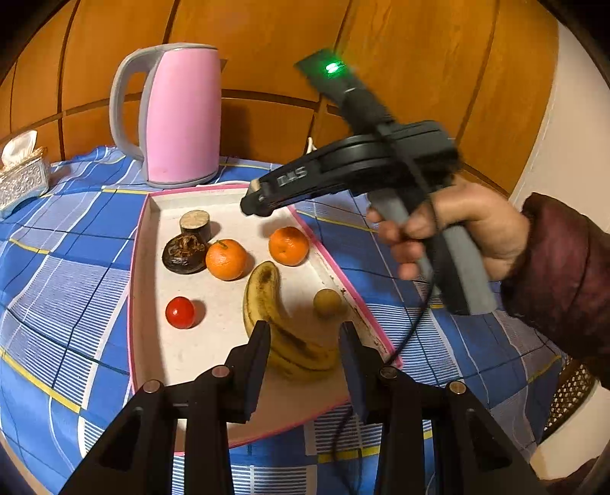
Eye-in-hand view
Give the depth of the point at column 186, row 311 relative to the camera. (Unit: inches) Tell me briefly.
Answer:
6.4 inches, roughly.
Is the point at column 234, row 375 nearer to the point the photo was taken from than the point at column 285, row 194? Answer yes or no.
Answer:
yes
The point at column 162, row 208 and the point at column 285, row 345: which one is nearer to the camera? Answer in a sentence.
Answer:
The point at column 285, row 345 is the nearer one.
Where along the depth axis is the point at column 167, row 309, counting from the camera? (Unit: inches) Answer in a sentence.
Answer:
It's about 6.2 inches away.
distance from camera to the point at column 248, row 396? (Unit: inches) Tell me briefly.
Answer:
Roughly 2.7 inches from the viewpoint.
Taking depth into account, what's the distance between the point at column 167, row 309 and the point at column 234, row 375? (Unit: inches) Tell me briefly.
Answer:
Just about 4.5 inches.
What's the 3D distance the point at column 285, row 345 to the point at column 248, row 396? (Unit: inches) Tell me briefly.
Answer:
Approximately 3.5 inches.
